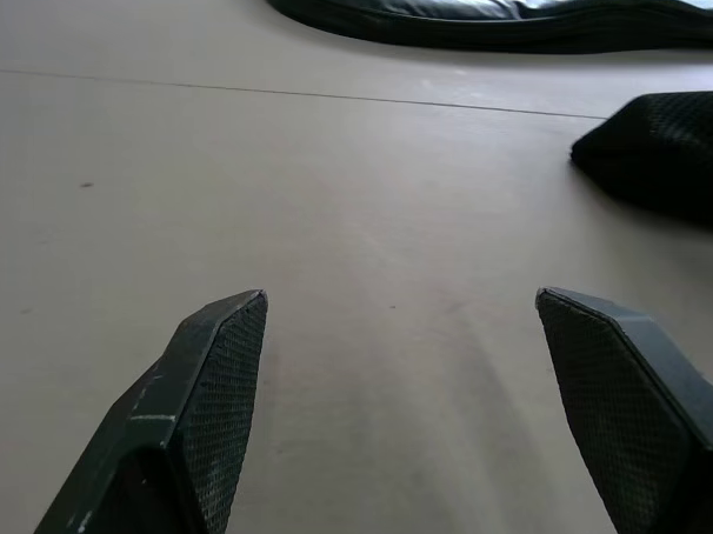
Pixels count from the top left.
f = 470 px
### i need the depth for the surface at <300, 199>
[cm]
Estimated at 18.1 cm.

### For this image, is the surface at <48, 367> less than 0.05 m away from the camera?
No

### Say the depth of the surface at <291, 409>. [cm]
The surface at <291, 409> sits about 11.5 cm away.

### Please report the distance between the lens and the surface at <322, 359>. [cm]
That's 12.9 cm.

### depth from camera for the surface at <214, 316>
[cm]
8.1 cm, roughly.

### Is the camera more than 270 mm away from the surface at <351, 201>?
No

